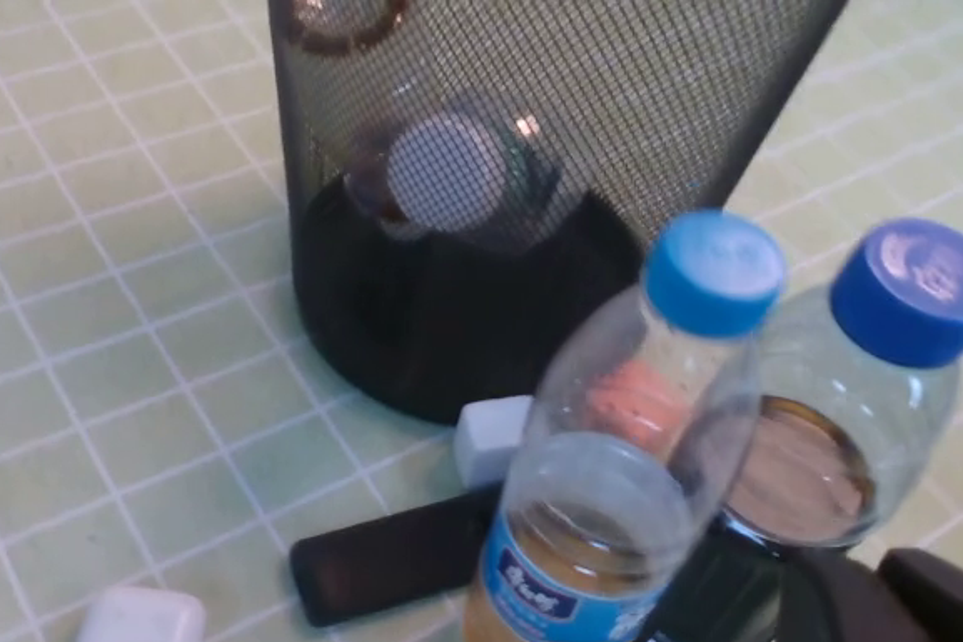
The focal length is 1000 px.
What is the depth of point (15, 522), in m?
0.41
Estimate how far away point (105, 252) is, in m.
0.49
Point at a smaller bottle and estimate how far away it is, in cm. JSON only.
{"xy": [594, 526], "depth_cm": 28.7}
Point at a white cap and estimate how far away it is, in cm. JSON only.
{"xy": [446, 162], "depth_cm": 36.4}
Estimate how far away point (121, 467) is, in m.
0.43
